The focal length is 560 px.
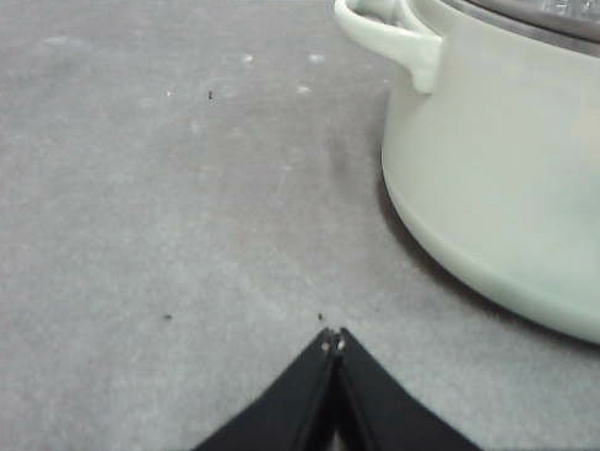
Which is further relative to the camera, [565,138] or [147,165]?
[147,165]

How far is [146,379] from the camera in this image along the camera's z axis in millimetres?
239

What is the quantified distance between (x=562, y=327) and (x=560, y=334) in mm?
25

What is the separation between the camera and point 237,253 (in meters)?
0.304

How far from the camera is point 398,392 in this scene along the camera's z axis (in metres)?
0.096

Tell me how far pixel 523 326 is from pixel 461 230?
0.060 meters

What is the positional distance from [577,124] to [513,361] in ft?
0.361

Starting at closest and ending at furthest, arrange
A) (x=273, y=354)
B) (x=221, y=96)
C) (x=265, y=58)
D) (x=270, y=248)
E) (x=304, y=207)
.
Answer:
(x=273, y=354) < (x=270, y=248) < (x=304, y=207) < (x=221, y=96) < (x=265, y=58)

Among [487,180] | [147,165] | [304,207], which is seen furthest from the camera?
[147,165]

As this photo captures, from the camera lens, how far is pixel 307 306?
10.69 inches

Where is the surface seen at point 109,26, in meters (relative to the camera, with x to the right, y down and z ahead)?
(-0.196, -0.205, 0.596)

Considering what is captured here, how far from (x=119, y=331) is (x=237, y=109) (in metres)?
0.231

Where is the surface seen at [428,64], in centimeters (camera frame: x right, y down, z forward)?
(5.3, -6.6, 22.8)

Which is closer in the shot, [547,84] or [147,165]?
[547,84]

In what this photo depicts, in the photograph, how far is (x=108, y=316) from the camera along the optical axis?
268 mm

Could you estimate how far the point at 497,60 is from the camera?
0.661ft

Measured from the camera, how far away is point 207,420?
0.223m

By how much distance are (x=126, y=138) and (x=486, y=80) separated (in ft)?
0.908

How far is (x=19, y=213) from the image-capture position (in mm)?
333

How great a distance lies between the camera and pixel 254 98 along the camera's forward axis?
45.9 centimetres

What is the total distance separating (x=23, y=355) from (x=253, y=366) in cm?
10.0

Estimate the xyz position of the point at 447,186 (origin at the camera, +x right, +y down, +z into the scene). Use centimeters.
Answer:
(6.5, -1.7, 24.2)
